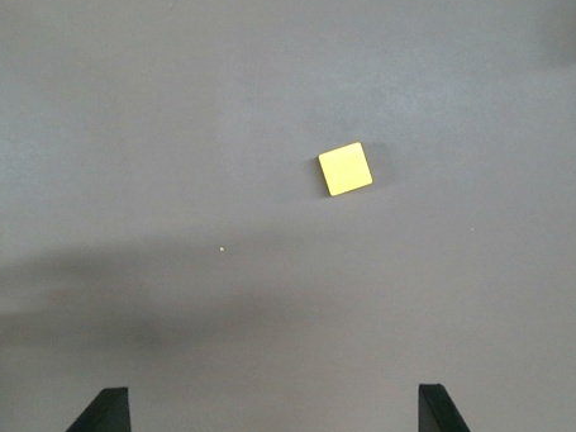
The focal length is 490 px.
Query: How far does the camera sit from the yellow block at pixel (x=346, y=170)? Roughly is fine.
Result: That's 0.55 m.
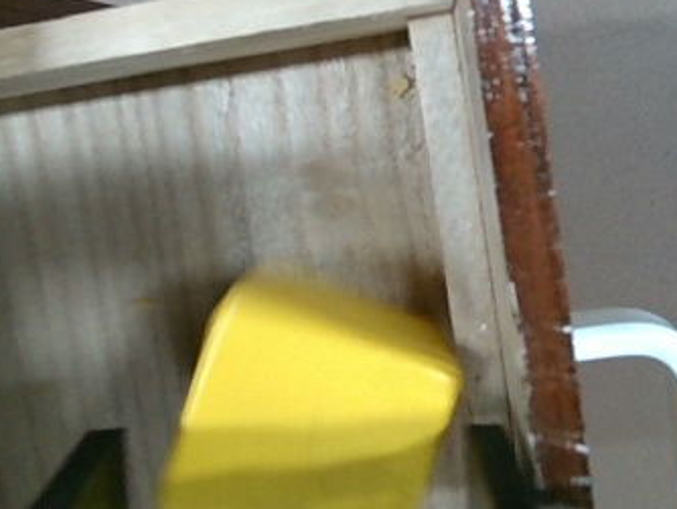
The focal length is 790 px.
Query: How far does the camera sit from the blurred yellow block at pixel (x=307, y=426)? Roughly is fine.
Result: That's 0.14 m.
